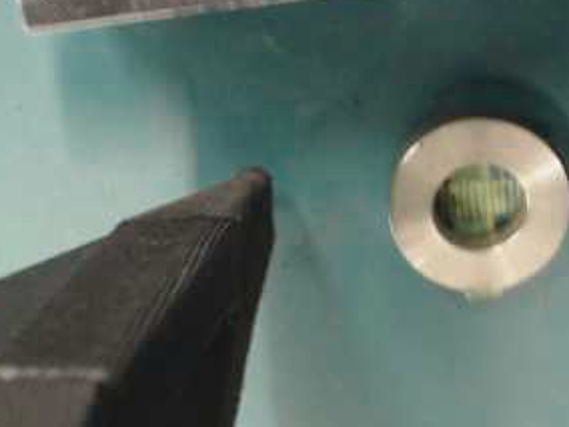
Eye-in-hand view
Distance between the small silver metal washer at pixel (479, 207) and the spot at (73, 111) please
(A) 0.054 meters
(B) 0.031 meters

A

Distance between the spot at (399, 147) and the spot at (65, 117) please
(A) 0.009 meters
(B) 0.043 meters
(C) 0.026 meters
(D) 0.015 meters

B

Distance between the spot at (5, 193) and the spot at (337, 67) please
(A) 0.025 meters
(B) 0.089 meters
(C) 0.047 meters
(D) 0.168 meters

C

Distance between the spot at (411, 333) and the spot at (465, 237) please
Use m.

0.016 meters

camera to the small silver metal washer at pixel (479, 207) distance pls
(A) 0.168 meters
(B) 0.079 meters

A

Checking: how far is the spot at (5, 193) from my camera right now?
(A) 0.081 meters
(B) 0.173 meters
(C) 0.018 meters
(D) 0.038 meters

B

